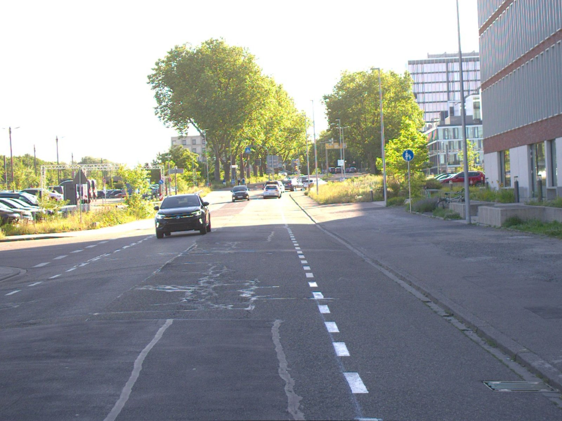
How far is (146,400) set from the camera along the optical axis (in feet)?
27.8

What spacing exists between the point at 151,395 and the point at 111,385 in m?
0.64

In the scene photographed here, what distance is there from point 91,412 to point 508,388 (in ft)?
10.4

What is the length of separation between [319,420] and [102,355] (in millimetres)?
3409

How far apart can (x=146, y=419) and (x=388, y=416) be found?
5.26ft

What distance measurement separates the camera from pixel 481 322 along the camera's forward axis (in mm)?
13199

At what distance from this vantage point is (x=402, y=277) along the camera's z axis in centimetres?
1965

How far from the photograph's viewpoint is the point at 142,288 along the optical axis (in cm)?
1883

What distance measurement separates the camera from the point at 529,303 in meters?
14.5

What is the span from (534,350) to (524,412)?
2797 millimetres

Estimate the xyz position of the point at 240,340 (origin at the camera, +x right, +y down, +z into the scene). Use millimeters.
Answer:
(-395, 1253, 11707)

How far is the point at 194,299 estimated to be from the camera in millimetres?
16555

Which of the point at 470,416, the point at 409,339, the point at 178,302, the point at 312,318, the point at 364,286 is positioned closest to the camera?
the point at 470,416

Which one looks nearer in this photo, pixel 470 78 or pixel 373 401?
pixel 373 401

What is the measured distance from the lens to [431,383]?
9.31 meters

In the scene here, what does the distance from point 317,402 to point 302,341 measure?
322 cm

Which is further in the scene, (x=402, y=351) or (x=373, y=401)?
(x=402, y=351)

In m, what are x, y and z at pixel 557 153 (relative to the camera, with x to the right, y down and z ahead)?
(12.36, -2.52, 53.54)

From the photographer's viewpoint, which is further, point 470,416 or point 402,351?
point 402,351

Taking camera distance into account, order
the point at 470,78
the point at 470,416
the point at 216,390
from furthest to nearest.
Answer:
the point at 470,78, the point at 216,390, the point at 470,416

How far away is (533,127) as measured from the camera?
197ft

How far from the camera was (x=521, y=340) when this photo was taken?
455 inches

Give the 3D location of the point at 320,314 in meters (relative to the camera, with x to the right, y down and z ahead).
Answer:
(0.47, 1.22, 14.28)
